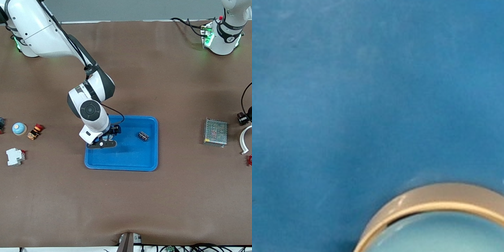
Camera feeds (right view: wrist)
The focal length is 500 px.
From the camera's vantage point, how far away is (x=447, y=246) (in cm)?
13.2

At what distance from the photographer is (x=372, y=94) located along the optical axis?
15.3cm

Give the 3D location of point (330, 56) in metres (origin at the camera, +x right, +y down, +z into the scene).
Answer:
(-0.013, -0.021, 0.152)

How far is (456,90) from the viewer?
14.6cm

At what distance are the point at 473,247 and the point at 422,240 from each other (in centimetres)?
1.3

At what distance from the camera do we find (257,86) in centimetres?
16.0

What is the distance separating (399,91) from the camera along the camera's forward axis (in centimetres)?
15.0

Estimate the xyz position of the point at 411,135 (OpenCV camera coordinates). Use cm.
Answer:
(1.0, 0.3, 15.3)

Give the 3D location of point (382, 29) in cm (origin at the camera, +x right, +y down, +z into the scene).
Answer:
(0.1, -2.8, 14.6)

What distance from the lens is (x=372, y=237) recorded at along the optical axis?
14.9 centimetres

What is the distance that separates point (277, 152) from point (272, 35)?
0.036m

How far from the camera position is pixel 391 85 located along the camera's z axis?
15.0cm

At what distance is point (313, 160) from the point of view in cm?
16.3

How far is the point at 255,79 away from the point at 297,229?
49 millimetres

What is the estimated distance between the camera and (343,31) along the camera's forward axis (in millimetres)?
149

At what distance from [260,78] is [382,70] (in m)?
0.037
